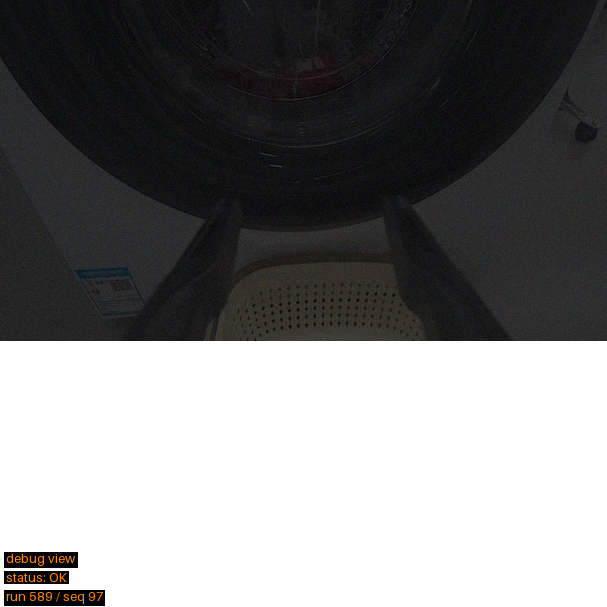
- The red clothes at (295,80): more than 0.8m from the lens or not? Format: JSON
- {"value": false}
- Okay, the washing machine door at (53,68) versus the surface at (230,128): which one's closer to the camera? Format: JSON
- {"value": "washing machine door at (53,68)"}
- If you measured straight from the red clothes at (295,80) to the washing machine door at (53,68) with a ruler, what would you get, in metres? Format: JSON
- {"value_m": 0.235}
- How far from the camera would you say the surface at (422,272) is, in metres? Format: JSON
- {"value_m": 0.074}
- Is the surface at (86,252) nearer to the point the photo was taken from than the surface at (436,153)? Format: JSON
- {"value": false}
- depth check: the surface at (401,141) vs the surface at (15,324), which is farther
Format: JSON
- {"value": "surface at (15,324)"}
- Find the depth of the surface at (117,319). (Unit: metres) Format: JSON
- {"value_m": 0.522}
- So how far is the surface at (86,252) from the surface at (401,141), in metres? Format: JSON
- {"value_m": 0.372}
